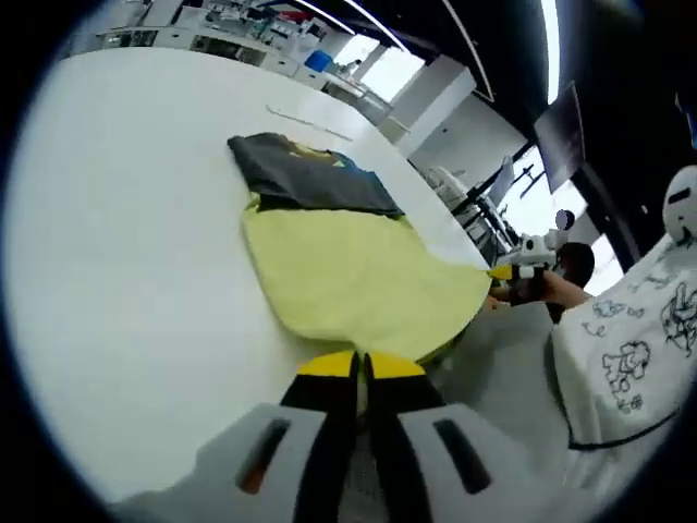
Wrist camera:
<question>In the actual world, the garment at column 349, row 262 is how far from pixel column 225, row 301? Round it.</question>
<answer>It's about 14 centimetres.</answer>
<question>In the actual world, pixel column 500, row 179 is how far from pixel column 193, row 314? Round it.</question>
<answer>It's about 116 centimetres.</answer>
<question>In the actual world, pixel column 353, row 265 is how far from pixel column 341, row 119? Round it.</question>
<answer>It's about 75 centimetres.</answer>
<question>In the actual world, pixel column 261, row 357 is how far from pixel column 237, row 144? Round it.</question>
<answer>It's about 29 centimetres.</answer>
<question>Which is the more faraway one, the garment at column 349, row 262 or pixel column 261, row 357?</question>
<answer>That would be the garment at column 349, row 262.</answer>
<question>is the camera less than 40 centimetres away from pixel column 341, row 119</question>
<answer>No.</answer>
